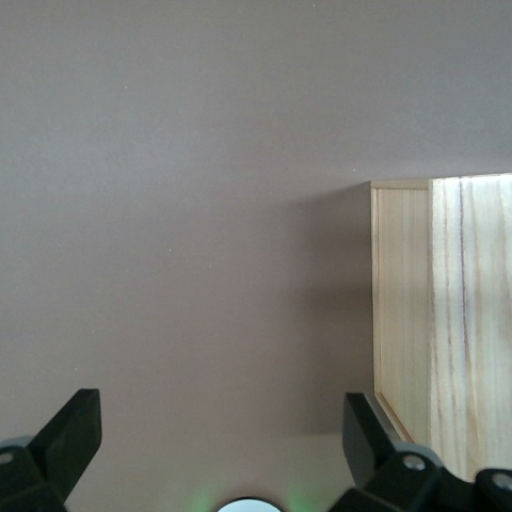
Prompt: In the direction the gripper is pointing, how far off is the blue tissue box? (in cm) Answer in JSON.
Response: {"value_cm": null}

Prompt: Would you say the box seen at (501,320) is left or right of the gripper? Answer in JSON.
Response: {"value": "right"}

